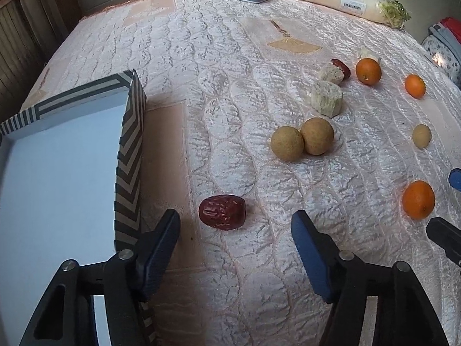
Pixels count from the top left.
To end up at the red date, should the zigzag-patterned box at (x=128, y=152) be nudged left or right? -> right
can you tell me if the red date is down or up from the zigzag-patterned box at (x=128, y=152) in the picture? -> down
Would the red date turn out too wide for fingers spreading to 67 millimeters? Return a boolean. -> false
